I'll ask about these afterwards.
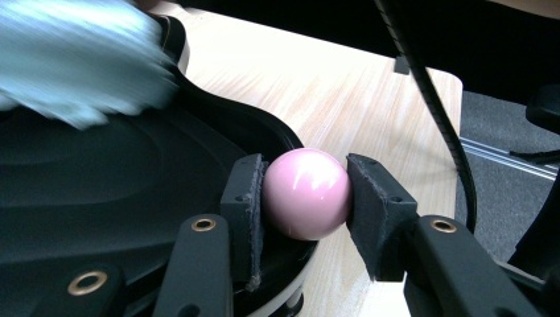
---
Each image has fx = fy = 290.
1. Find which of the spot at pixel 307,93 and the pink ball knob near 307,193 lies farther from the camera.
spot at pixel 307,93
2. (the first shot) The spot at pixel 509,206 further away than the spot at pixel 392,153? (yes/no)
yes
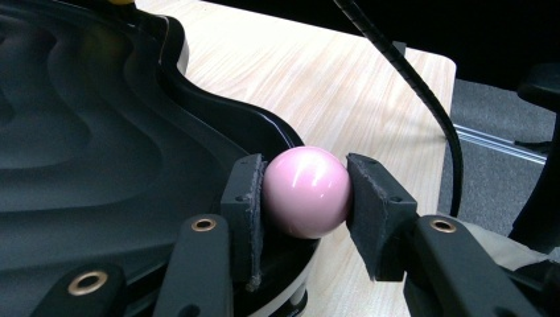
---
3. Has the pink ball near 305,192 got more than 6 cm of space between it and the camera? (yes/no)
yes
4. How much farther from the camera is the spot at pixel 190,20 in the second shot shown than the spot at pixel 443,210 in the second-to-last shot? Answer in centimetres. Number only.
23.4
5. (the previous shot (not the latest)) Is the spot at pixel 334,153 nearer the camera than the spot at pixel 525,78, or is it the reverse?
spot at pixel 334,153
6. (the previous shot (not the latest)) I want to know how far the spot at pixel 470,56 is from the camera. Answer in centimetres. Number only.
121.6
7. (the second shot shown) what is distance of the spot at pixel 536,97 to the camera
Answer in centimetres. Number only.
31.8
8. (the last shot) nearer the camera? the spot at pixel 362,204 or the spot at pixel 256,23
spot at pixel 362,204
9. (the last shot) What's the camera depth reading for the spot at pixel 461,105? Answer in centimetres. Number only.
139.6
